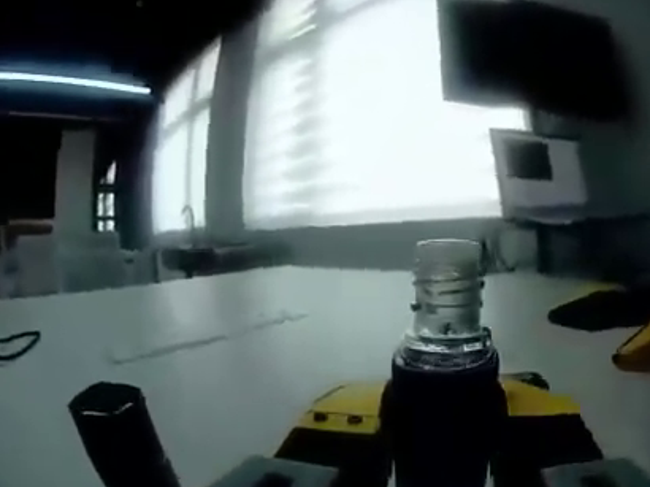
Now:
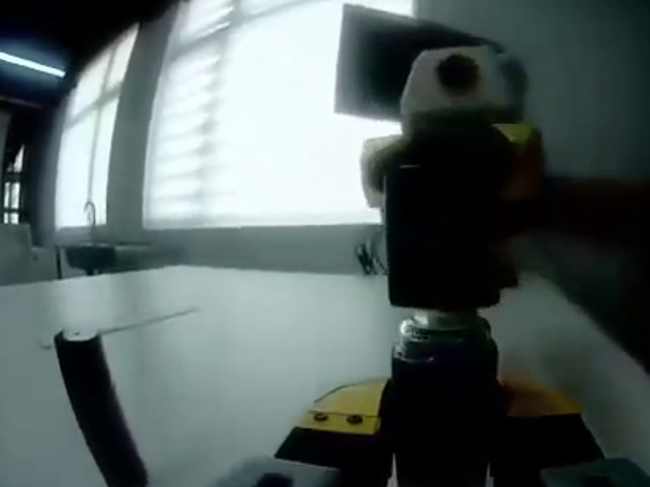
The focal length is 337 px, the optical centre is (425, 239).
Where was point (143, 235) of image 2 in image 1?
[246, 236]
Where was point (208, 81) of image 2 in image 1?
[302, 82]
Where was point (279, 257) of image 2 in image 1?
[393, 253]
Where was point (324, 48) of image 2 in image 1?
[421, 38]
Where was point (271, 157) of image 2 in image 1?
[380, 152]
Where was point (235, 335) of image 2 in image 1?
[349, 348]
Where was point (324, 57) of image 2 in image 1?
[423, 48]
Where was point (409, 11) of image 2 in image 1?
out of view
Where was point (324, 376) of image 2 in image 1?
hidden
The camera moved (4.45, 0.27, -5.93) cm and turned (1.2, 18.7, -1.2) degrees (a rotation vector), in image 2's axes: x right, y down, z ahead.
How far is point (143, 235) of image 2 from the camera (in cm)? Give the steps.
Match in image 1: (246, 236)
Lens distortion: too large to triangulate
Depth ≈ 158.7 cm
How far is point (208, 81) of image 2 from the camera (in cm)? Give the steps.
Match in image 1: (302, 82)
Lens distortion: too large to triangulate
Depth ≈ 150.4 cm
